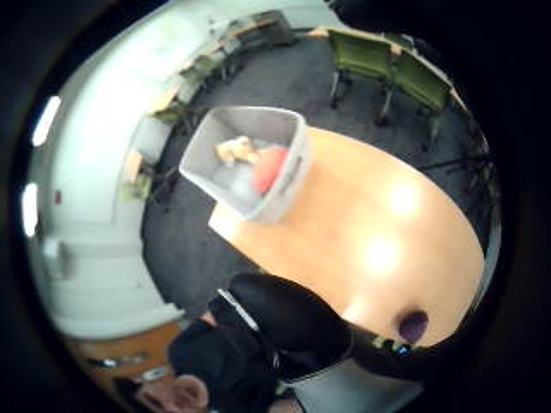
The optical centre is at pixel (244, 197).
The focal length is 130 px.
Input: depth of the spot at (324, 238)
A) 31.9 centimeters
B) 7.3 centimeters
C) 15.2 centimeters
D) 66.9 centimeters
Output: A) 31.9 centimeters
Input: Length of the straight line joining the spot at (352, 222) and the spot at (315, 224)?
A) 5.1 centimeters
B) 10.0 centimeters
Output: B) 10.0 centimeters
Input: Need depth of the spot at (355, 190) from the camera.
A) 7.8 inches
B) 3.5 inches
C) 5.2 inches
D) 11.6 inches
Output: D) 11.6 inches
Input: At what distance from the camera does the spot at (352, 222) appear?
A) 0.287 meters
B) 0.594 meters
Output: A) 0.287 meters
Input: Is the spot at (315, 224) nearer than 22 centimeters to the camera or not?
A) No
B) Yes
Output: A) No
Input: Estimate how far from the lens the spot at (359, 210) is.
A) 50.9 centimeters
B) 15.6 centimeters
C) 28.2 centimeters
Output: C) 28.2 centimeters
